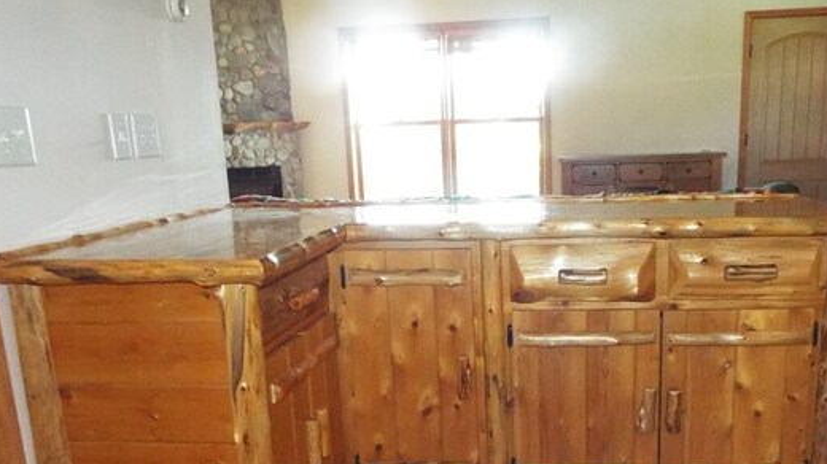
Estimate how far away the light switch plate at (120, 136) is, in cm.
188.5
